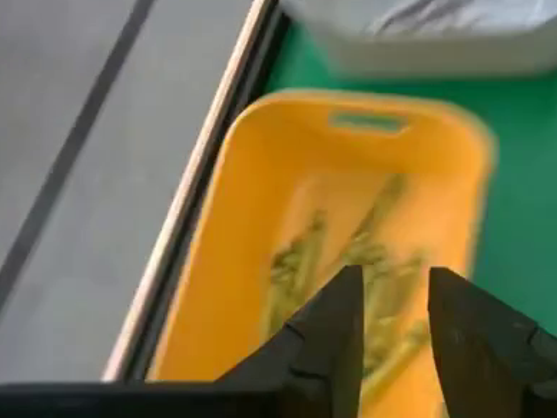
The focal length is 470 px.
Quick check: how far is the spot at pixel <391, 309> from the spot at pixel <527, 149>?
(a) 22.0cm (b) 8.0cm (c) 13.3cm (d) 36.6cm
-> (c) 13.3cm
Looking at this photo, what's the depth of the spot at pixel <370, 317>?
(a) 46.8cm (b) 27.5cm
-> (b) 27.5cm
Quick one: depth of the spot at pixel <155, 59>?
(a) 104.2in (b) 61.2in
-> (b) 61.2in
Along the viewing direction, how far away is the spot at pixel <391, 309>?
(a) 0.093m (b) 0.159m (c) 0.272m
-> (c) 0.272m
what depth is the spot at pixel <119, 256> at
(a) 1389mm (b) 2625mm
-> (a) 1389mm
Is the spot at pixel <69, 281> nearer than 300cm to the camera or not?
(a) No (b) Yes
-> (b) Yes
